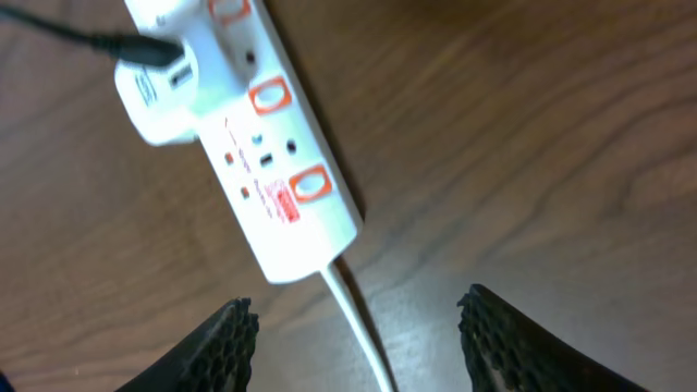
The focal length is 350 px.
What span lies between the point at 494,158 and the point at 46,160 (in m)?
0.337

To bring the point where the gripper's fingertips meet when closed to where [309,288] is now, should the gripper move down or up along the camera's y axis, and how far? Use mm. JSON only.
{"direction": "down", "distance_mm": 28}

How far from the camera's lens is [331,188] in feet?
0.659

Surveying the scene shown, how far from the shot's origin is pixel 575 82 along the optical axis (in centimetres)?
17.7

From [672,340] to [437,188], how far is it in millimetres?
146

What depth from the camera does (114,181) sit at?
0.268 m

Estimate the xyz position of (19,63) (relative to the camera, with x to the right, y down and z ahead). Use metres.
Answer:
(-0.253, -0.101, 0.272)

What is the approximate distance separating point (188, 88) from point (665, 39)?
0.227 metres

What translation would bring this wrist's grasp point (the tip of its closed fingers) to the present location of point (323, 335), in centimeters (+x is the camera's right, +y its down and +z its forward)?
(-1.4, 6.2, 14.7)

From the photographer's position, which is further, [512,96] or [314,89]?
[314,89]

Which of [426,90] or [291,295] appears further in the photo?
[291,295]

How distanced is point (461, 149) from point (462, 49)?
0.053m

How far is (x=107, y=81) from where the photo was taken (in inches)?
9.99

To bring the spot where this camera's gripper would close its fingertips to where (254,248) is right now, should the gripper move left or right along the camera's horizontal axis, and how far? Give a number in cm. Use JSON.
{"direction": "left", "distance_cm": 5.6}

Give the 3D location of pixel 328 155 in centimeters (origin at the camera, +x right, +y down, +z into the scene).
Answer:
(-1.0, -2.3, 20.6)

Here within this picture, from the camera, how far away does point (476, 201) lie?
200 mm

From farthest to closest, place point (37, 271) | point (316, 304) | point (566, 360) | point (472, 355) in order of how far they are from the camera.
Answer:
point (37, 271)
point (316, 304)
point (472, 355)
point (566, 360)

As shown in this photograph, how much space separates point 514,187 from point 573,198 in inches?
1.17

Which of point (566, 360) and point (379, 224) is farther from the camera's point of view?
point (379, 224)

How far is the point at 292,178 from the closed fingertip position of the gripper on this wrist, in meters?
0.117

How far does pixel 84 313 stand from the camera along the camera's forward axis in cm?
30.3

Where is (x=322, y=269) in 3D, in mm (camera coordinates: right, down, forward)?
(-14, 47, 222)

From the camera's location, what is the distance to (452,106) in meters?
0.194

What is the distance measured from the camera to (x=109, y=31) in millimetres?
246

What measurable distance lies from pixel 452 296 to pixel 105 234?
26.8 centimetres

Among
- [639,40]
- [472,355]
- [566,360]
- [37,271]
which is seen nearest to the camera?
[566,360]

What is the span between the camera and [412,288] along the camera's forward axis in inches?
8.61
